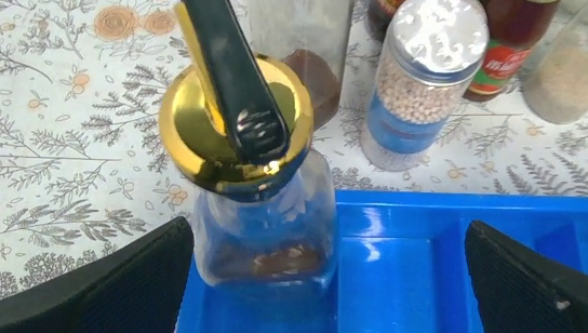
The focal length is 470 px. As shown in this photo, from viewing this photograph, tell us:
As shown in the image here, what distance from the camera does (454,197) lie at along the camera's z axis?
291 mm

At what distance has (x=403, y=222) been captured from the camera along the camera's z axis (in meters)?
0.319

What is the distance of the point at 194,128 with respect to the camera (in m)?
0.103

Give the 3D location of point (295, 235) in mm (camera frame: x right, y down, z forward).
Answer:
(1, 23, 156)

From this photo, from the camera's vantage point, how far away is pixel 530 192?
1.244 ft

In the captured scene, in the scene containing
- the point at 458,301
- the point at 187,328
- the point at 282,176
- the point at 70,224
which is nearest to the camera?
the point at 282,176

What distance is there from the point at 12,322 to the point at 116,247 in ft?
1.018

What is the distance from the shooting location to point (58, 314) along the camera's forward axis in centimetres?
8.2

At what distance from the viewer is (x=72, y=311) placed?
0.085 m

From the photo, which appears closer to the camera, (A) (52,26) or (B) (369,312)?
(B) (369,312)

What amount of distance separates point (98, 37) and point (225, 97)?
16.36 inches

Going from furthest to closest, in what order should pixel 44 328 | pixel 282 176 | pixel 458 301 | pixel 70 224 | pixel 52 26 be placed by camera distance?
pixel 52 26, pixel 70 224, pixel 458 301, pixel 282 176, pixel 44 328

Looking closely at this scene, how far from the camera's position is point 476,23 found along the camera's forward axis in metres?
0.262

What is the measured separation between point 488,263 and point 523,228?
0.728 feet

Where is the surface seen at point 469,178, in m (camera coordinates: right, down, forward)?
(0.150, 0.011, 0.384)

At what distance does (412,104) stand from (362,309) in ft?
0.515

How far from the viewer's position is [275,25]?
0.269 metres

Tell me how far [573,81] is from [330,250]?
0.978 feet

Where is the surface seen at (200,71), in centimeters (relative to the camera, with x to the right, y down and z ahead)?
(-1.6, -1.6, 8.1)

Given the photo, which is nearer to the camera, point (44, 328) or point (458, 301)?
point (44, 328)

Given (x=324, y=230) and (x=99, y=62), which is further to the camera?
(x=99, y=62)

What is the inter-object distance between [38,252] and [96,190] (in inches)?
2.38

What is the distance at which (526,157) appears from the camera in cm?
39.1
